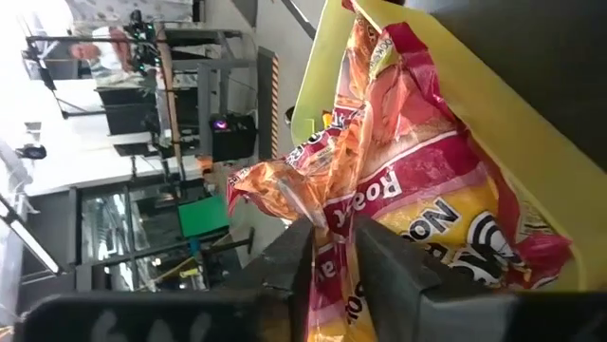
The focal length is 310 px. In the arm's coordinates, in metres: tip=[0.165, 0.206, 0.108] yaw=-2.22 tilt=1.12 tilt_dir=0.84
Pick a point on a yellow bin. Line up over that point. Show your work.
Yellow bin: at (560, 180)
Going straight down, the gripper lands at: (334, 227)
Error right in the picture ≈ 0.028 m
Error up in the picture ≈ 0.014 m
Picture right, in the arm's axes = (cos(yaw), sin(yaw)) = (cos(-2.22), sin(-2.22)) = (-0.605, -0.797)
Picture up, in the arm's axes = (-sin(yaw), cos(yaw)) = (0.797, -0.605)
Move = error right · picture right + error up · picture up = 0.028 · (-0.605, -0.797) + 0.014 · (0.797, -0.605) = (-0.006, -0.031) m
Goal = tip + move = (0.165, 0.206) + (-0.006, -0.031) = (0.159, 0.175) m
Length of the move = √((-0.006)² + (-0.031)²) = 0.032 m
Lined up already (within 0.02 m)? 0.032 ≥ 0.02, so no
